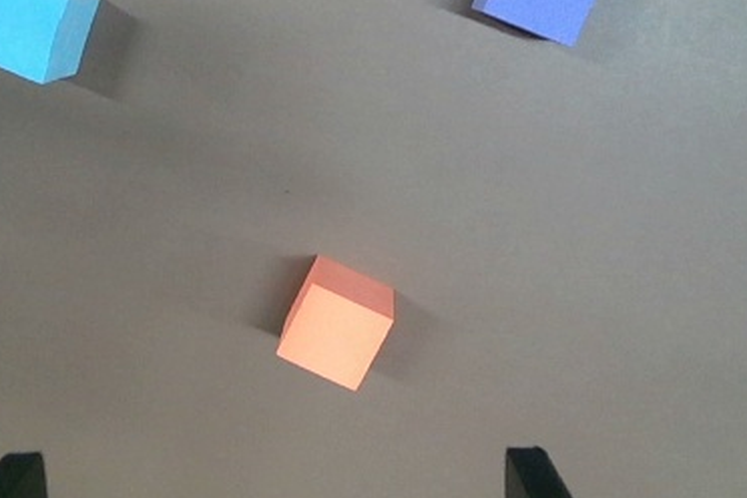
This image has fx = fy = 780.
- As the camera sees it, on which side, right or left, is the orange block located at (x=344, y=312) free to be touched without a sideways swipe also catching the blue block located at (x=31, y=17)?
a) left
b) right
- b
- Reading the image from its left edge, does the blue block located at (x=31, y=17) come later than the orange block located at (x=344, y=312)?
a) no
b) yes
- a
